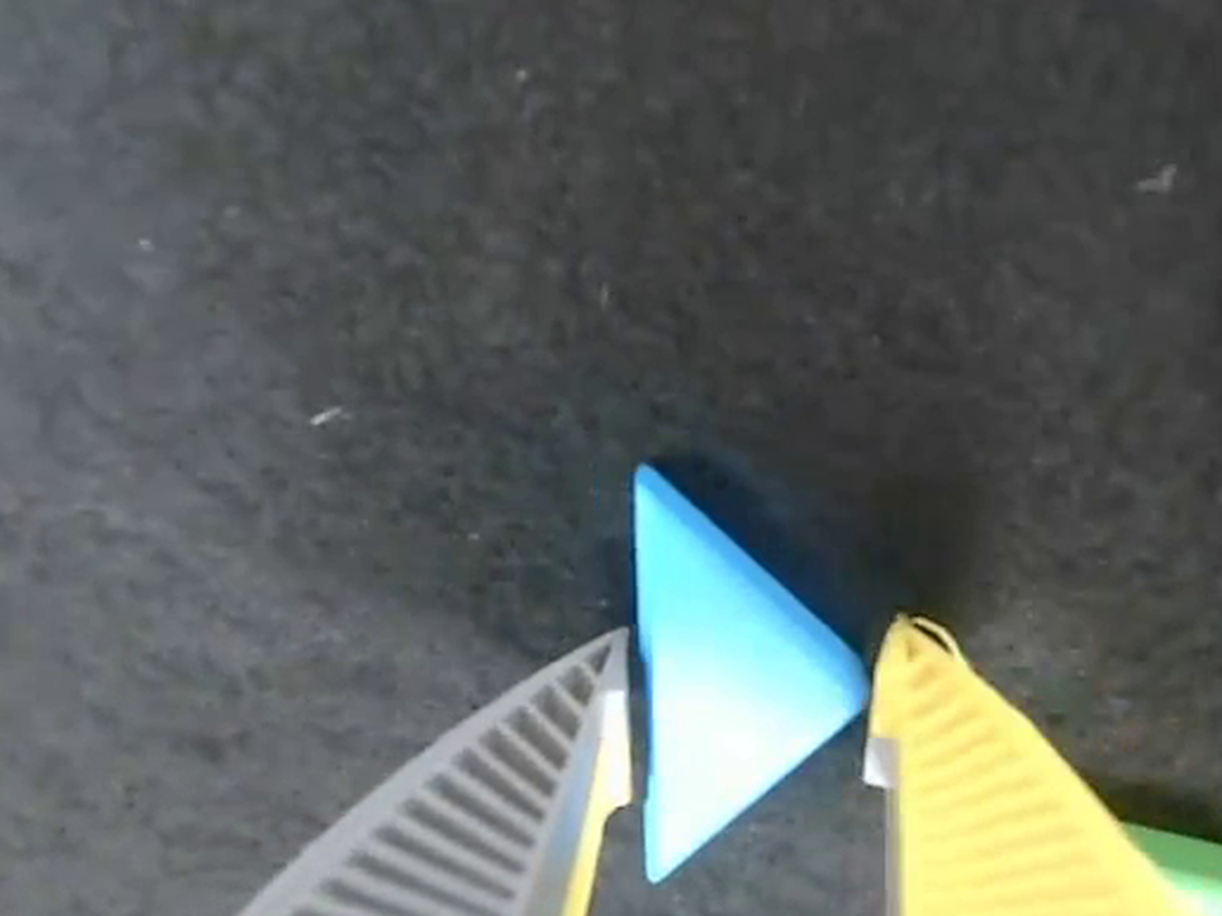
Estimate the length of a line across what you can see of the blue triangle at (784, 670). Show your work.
Real size ≈ 2.1 cm
Endpoints: (646, 675), (864, 668)
Size in pixels = sqrt((864 - 646)^2 + (675 - 668)^2) = 218 px
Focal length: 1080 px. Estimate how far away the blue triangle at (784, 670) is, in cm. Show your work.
Distance from the camera = focal length * real size / size in pixels = 1080 * 2.1 / 218 = 10.4 cm
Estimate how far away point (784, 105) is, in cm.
8.9
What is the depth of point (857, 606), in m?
0.108
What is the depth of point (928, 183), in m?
0.092
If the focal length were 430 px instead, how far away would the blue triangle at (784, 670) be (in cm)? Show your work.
Distance from the camera = focal length * real size / size in pixels = 430 * 2.1 / 218 = 4.1 cm
